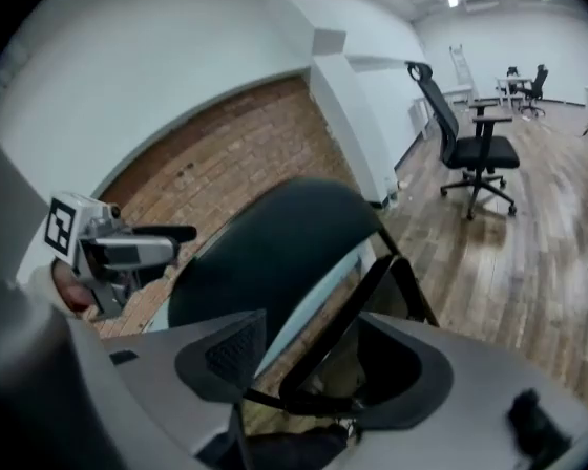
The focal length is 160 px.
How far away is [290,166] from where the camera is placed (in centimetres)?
110.0

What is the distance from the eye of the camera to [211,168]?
85.1cm

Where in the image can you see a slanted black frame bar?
(337,325)

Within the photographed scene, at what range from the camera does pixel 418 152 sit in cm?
187.9

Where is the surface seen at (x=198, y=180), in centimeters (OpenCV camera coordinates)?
(-55.5, -31.0, 83.2)

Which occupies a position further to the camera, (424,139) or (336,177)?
(424,139)

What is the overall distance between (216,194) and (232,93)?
621mm

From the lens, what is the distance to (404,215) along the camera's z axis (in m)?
1.246

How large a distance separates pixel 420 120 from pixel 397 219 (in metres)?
2.629

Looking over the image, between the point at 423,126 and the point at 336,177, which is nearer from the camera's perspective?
the point at 336,177

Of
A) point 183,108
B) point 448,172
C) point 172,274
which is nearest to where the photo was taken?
point 183,108

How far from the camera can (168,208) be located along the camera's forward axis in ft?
2.550

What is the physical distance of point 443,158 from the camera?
83.4 cm

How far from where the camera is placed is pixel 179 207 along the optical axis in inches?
31.76

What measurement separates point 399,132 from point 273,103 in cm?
200.9

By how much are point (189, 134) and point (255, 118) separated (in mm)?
430

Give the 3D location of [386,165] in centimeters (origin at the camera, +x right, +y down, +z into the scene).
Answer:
(93.2, -71.5, 136.9)

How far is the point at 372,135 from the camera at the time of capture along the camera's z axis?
1.194m
